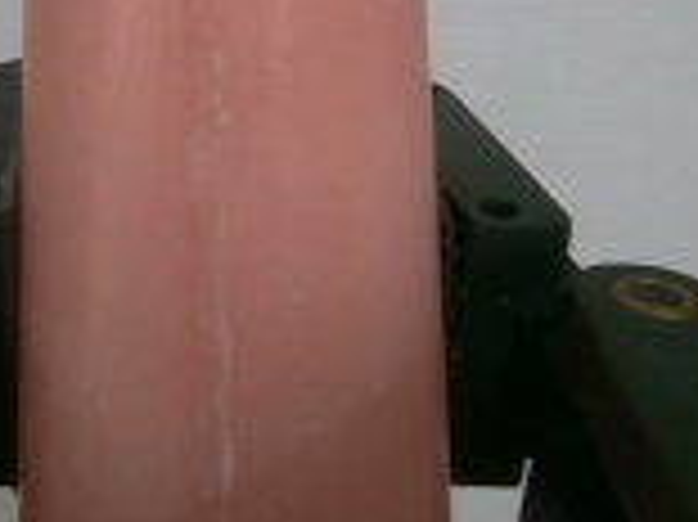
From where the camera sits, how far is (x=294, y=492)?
0.241ft

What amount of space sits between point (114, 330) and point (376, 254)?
2.1 centimetres

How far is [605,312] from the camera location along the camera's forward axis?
8.0 centimetres

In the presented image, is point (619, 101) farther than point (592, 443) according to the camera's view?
Yes

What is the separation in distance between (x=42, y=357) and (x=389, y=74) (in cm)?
3.6

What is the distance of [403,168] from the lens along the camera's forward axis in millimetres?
80

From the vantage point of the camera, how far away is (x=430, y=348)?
0.080 m

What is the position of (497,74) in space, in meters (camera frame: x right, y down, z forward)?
(0.028, -0.038, 0.203)

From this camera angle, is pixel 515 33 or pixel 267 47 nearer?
pixel 267 47

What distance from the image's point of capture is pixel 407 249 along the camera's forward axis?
3.12 inches

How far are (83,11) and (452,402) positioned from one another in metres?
0.046

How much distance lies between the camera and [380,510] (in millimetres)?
75

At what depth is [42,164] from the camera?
0.077 metres

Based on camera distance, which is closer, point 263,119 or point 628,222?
point 263,119

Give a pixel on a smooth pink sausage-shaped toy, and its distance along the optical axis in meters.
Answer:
(222,213), 0.074 meters

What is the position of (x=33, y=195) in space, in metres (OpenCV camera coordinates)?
(-0.026, -0.005, 0.077)

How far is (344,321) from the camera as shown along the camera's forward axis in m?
0.076
